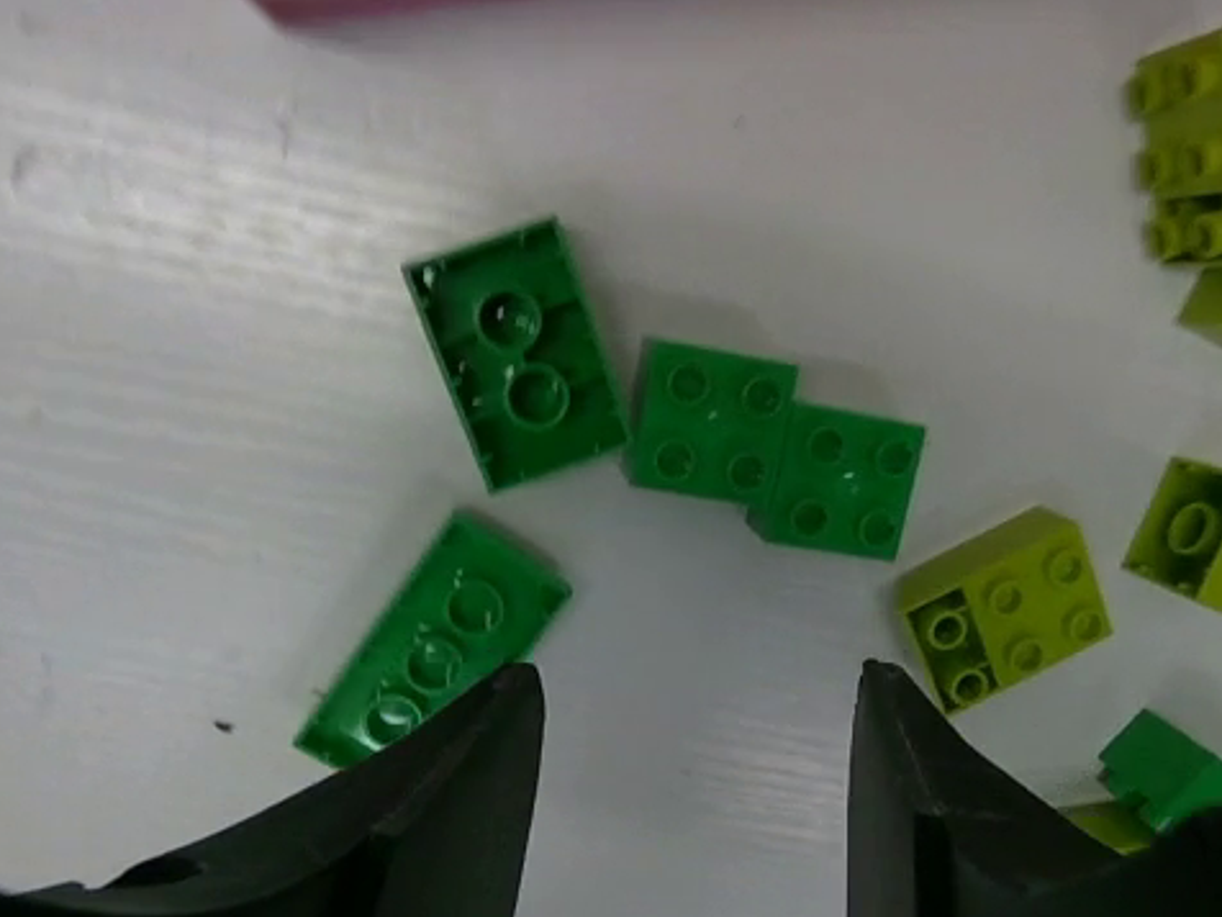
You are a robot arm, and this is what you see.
Q: If a scanner read this picture from top to bottom, which of the dark green lego located at <501, 301> or the small green brick located at <1220, 538> would get scanned last?
A: The small green brick.
Q: If a cursor moved straight across the picture from right to left, would it pass the small green brick located at <1220, 538> before the dark green lego located at <501, 301>?
A: Yes.
Q: If this image loads line by line from the top down, which of the small green brick located at <1220, 538> or the dark green lego located at <501, 301> appears on screen first?
A: The dark green lego.
